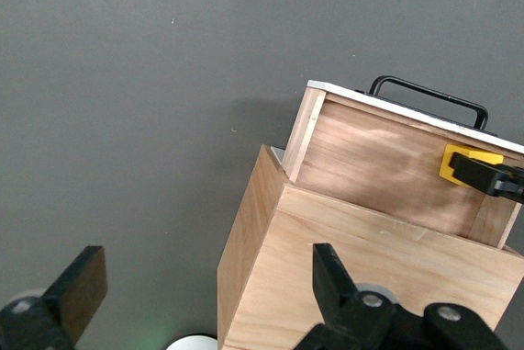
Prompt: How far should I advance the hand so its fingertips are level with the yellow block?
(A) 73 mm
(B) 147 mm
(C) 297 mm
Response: C

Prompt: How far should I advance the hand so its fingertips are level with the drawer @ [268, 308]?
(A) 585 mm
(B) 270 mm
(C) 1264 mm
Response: B

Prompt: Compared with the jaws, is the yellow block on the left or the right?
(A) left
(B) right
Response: B

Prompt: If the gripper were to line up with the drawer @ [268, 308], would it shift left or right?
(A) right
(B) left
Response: A

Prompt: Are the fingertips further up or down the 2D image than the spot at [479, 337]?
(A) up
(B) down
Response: A

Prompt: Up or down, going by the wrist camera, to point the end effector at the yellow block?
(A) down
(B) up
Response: B

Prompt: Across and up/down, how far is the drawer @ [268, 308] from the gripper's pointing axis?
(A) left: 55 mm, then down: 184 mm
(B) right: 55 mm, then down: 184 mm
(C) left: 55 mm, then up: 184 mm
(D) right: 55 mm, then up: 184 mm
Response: B

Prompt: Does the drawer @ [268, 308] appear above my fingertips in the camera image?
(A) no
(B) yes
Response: A

